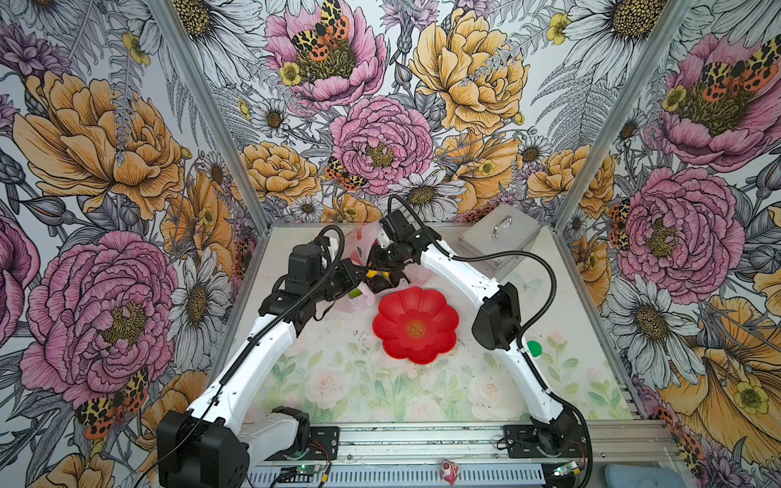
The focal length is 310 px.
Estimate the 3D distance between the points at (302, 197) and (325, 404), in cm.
74.1
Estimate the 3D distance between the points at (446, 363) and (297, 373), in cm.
41.8
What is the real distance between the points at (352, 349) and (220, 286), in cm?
47.1
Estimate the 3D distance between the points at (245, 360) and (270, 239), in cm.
81.7
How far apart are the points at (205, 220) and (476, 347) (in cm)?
88.5
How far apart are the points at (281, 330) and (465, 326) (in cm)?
61.4
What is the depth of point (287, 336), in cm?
52.9
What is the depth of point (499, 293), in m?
0.615
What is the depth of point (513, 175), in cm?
112.3
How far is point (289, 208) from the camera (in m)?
1.234
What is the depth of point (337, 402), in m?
0.815
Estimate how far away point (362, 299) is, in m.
0.811
